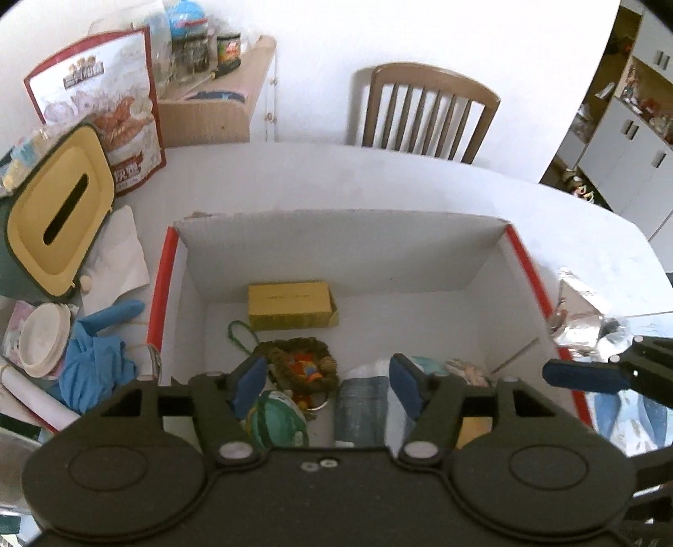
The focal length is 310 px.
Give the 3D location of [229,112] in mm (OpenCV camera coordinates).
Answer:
(-155, -267, 410)

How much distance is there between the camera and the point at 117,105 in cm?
26.7

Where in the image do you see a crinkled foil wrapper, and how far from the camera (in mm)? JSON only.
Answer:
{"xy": [581, 320], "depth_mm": 273}

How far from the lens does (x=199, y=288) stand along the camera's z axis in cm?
25.6

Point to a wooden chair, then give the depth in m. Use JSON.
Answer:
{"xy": [436, 76], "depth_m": 0.771}

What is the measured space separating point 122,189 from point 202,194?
124mm

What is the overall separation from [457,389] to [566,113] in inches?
58.93

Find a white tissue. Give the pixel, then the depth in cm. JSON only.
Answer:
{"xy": [122, 257], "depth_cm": 29.7}

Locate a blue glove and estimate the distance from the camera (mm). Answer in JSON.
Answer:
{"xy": [93, 362], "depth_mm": 205}

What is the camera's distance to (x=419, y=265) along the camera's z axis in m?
0.28

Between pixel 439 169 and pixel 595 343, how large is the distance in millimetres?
345

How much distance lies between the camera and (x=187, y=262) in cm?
22.8

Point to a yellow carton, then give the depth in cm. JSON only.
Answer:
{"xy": [290, 305], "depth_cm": 25.7}

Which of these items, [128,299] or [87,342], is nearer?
[87,342]

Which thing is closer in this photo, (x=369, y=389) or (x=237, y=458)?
(x=237, y=458)

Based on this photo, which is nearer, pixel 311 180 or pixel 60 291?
pixel 60 291

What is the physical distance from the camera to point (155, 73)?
448 millimetres

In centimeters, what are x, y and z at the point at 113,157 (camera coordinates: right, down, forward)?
(-28.0, -16.8, 30.8)

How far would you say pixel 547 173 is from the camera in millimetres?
2030

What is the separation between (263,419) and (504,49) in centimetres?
125.9

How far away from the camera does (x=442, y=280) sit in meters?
0.30

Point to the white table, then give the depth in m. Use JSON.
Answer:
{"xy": [379, 181], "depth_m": 0.417}

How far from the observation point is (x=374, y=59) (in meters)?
0.82
